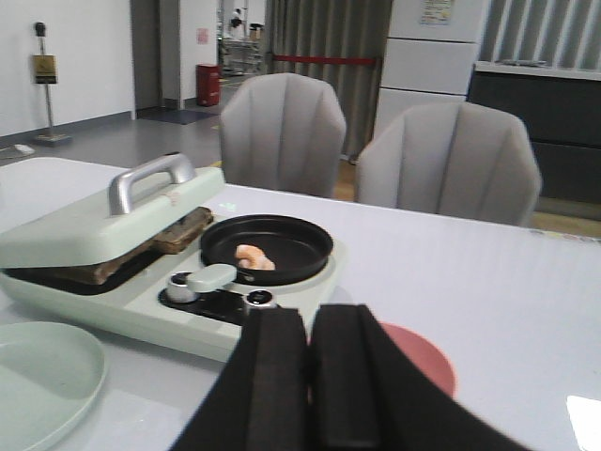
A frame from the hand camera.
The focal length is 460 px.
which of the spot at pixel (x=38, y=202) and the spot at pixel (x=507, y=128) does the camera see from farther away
spot at pixel (x=507, y=128)
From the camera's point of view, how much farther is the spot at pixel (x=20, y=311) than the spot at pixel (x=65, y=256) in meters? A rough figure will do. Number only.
0.08
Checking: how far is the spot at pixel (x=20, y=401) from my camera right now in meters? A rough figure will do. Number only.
0.40
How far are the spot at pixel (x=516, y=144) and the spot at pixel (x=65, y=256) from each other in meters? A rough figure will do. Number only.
1.11
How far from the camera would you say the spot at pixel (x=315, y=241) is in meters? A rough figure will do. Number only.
0.60
